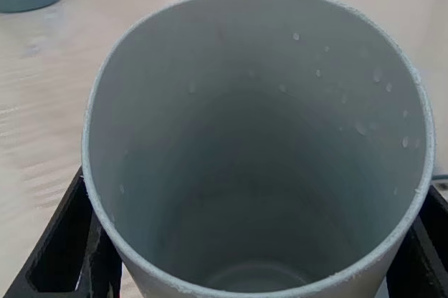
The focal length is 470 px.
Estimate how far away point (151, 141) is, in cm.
11.8
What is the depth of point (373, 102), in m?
0.103
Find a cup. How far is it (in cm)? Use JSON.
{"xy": [259, 129], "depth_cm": 13.3}
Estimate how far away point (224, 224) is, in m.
0.161
